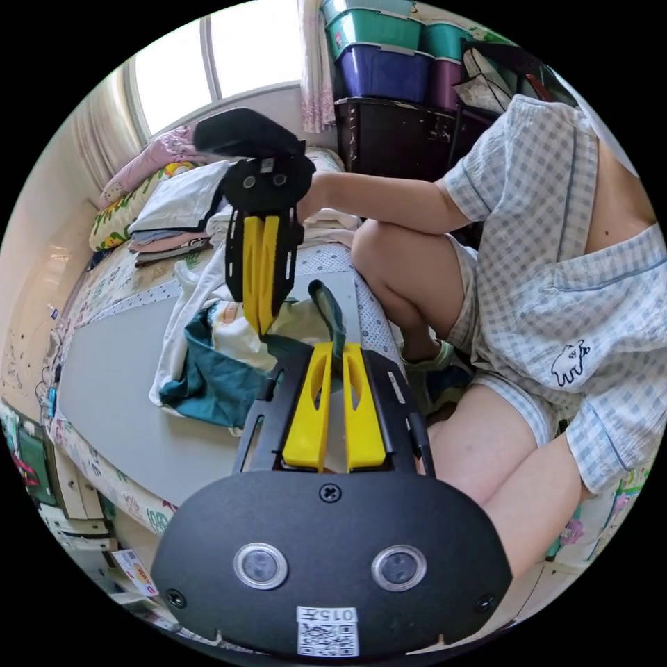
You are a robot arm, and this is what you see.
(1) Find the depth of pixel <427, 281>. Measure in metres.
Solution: 0.313 metres
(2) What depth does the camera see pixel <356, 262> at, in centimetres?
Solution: 36.7 centimetres
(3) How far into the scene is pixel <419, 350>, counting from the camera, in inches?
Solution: 23.0 inches
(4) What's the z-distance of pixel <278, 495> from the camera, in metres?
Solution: 0.043 metres
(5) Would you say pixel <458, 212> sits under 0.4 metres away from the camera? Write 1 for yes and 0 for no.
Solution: 1
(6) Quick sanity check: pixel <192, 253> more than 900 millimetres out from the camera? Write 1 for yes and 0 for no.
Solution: 0
